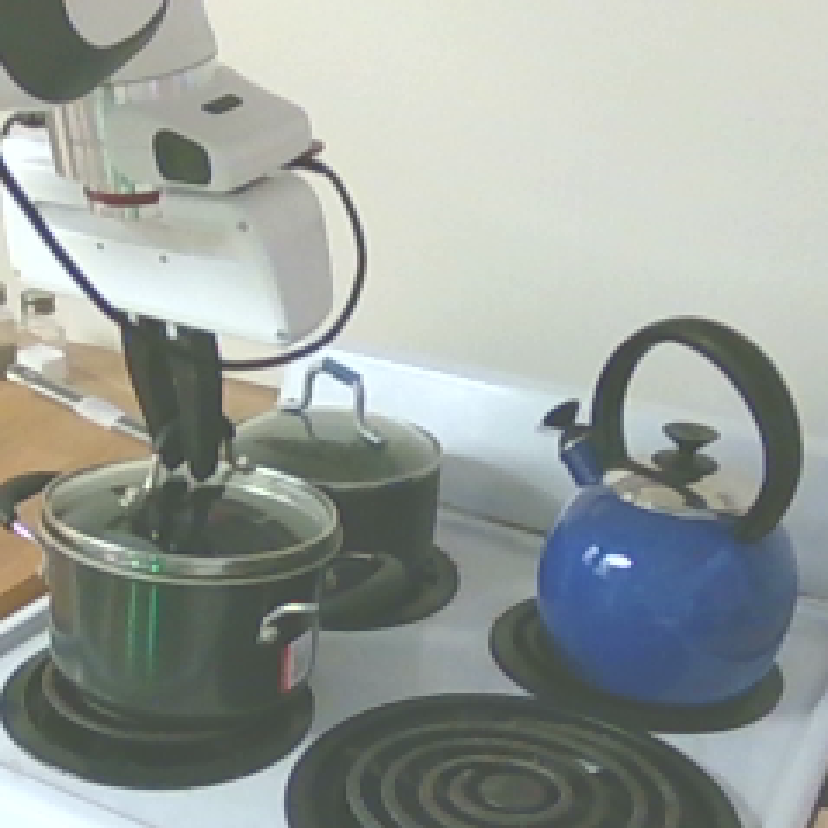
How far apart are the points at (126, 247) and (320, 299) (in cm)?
10.8
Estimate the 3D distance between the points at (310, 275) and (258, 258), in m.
0.030
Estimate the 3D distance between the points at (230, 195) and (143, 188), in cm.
5.7
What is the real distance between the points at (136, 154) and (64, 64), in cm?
9.3
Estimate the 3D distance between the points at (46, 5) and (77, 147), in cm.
12.1
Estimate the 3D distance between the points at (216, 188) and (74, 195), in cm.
11.4
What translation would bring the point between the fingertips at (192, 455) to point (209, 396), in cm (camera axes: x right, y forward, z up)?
1.0, -3.0, 2.8
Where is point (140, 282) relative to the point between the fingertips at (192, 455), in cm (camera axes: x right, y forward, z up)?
-2.5, -7.5, 7.9
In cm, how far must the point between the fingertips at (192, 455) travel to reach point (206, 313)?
11.3
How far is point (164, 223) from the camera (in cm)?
66.4
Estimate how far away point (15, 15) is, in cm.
51.2
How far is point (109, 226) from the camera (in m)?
0.692
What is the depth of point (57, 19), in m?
0.519
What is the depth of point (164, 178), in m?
0.623
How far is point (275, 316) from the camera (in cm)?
64.1
